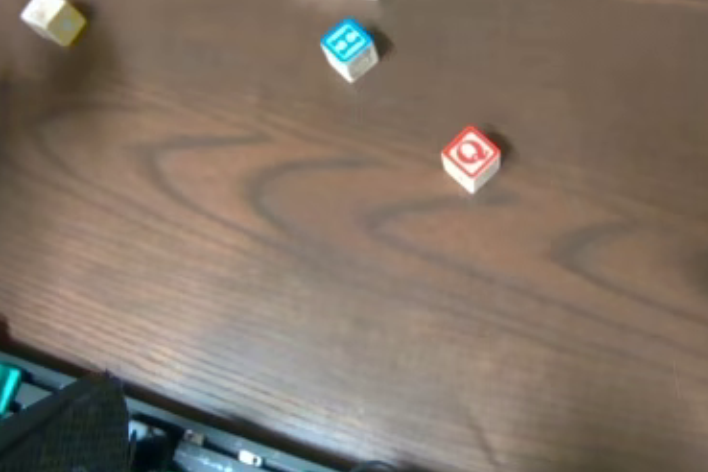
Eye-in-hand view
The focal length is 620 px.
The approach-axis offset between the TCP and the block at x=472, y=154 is 332 millimeters.
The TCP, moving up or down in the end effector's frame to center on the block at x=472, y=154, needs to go 87 millimeters down.
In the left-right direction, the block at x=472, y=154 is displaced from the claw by 33 millimeters to the right.
